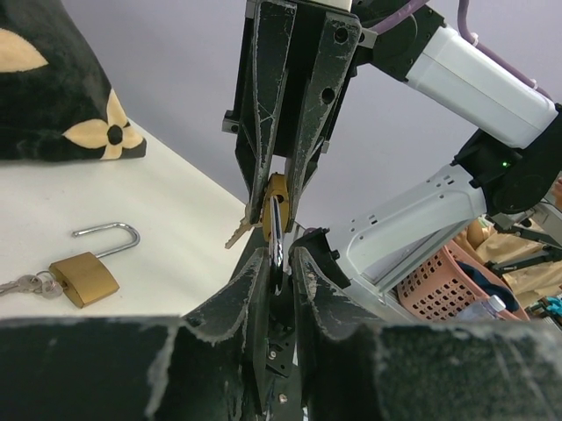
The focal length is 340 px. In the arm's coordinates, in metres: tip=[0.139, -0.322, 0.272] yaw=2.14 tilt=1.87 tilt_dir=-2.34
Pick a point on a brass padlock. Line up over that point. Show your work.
Brass padlock: at (86, 281)
Spot straight below the gripper: below the picture
Error right in the picture ≈ -0.083 m
Error up in the picture ≈ 0.155 m
Picture right, in the arm's axes = (cos(yaw), sin(yaw)) = (cos(2.14), sin(2.14)) = (-0.539, 0.842)
Picture up, in the arm's axes = (-sin(yaw), cos(yaw)) = (-0.842, -0.539)
Move = error right × picture right + error up × picture up = -0.083 × (-0.539, 0.842) + 0.155 × (-0.842, -0.539) = (-0.086, -0.153) m
Target = tip + move = (0.139, -0.322) + (-0.086, -0.153) = (0.053, -0.475) m
Length of the move = √((-0.086)² + (-0.153)²) = 0.176 m
Lined up before moving (within 0.02 m)? 0.176 ≥ 0.02, so no
